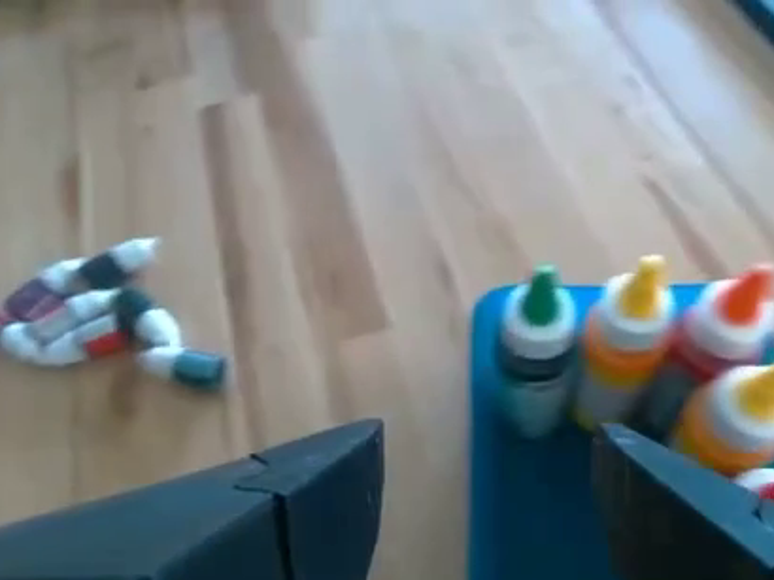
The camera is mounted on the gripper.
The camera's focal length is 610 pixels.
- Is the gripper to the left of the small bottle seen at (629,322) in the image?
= yes
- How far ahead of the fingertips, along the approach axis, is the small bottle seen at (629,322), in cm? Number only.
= 13
